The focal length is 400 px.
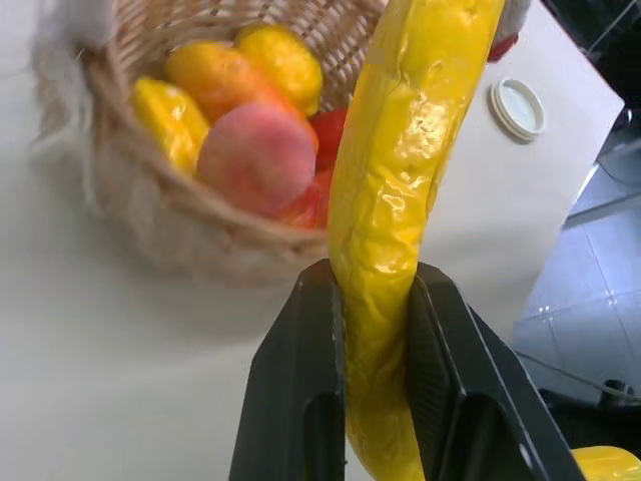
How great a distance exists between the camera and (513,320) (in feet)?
1.154

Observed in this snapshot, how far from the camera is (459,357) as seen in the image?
0.062 metres

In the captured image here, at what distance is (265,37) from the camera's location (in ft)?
0.906

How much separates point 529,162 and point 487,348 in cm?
43.0

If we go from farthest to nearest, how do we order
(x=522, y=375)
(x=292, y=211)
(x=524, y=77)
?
(x=524, y=77) → (x=292, y=211) → (x=522, y=375)

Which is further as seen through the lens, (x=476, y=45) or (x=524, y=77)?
(x=524, y=77)

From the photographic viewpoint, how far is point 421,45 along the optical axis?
73 mm

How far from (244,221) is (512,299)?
28.7cm

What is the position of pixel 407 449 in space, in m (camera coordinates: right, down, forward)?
(0.019, 0.045, 0.084)

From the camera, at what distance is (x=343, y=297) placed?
0.255 ft

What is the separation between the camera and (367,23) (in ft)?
0.925

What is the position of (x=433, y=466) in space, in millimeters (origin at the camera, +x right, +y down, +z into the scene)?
(19, 38, 66)

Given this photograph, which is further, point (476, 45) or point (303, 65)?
point (303, 65)

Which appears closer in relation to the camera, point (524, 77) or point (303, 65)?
point (303, 65)

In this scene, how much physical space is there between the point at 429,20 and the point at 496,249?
33.3 centimetres

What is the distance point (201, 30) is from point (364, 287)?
0.277 m

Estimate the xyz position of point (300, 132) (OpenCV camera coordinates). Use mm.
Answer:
(-10, -56, 204)

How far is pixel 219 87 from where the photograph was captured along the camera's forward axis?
0.249m

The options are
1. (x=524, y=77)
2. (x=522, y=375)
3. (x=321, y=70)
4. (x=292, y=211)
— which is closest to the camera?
(x=522, y=375)

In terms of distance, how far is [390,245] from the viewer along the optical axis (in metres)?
0.075

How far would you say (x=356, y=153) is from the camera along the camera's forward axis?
0.260 ft

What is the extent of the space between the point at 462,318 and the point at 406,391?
0.023m

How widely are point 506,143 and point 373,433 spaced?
1.355 feet
